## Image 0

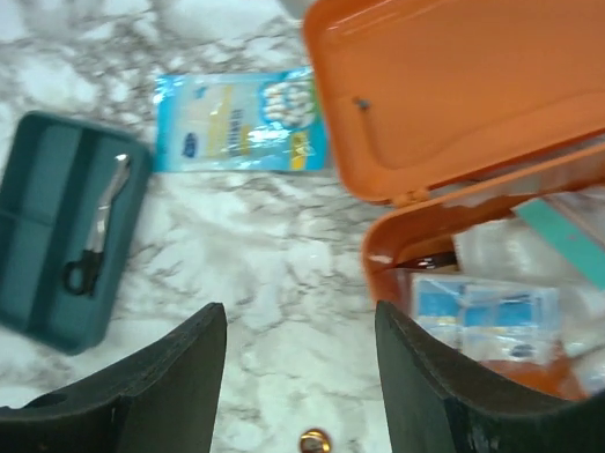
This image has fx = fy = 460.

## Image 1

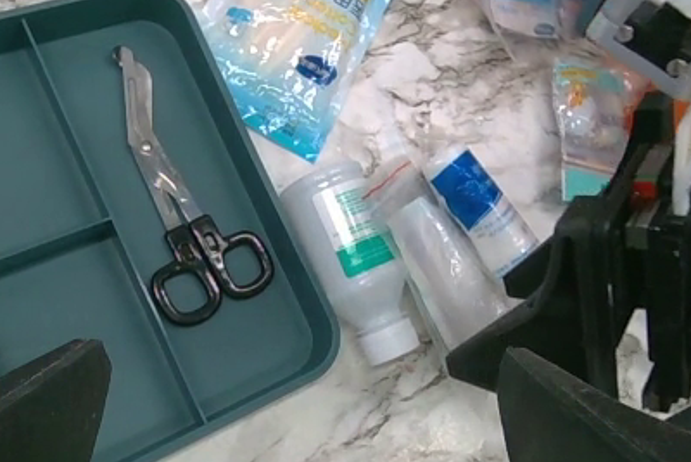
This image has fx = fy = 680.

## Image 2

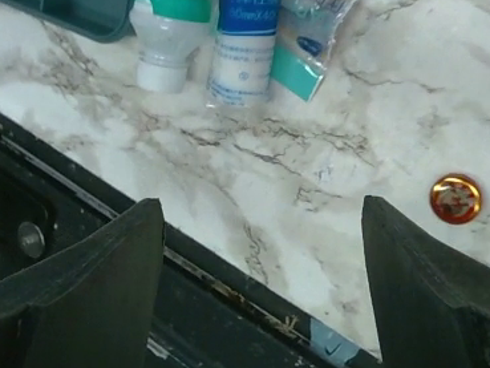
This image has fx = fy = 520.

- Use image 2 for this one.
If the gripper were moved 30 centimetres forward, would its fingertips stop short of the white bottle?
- no
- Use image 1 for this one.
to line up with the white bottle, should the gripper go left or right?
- right
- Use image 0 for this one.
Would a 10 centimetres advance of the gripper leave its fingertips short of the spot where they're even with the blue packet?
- yes
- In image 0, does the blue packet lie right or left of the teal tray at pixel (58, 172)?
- right
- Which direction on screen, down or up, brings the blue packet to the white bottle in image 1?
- down
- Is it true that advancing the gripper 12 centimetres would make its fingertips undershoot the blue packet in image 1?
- yes
